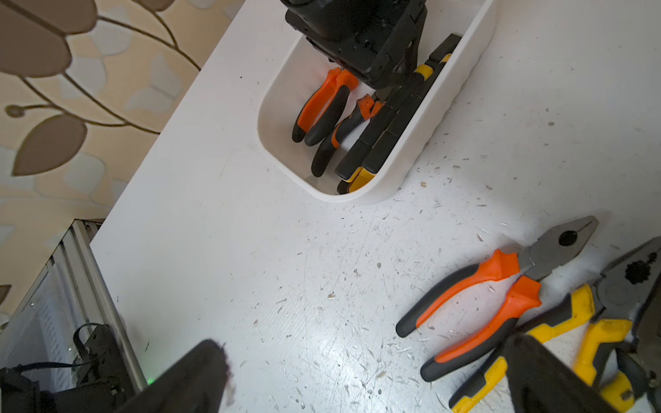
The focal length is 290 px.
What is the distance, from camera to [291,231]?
1.061ft

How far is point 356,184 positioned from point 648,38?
24.7 cm

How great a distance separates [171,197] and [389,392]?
0.38 metres

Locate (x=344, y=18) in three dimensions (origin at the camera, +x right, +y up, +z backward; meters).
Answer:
(0.011, 0.120, -0.194)

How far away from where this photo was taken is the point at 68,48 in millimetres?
440

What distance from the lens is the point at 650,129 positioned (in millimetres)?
184

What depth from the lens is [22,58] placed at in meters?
0.42

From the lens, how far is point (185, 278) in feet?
1.29

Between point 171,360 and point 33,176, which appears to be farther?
point 33,176

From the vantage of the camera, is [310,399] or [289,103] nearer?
[310,399]

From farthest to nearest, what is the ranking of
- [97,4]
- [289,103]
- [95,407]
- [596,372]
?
[97,4], [95,407], [289,103], [596,372]

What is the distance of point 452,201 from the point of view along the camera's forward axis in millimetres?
244

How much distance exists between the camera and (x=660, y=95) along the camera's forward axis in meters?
0.18

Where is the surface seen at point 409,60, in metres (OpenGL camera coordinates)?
(0.066, 0.111, -0.228)

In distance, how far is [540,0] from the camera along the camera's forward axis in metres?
0.24

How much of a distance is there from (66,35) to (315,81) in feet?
1.22

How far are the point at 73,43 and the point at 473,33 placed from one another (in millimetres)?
528

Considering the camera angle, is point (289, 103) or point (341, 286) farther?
point (289, 103)

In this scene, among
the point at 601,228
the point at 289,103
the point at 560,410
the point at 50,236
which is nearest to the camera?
the point at 560,410

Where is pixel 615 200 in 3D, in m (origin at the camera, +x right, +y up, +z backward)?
(0.202, 0.004, -0.188)

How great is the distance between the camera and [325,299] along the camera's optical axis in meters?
0.29

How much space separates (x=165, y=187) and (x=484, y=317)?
1.479ft

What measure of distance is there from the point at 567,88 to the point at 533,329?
178mm
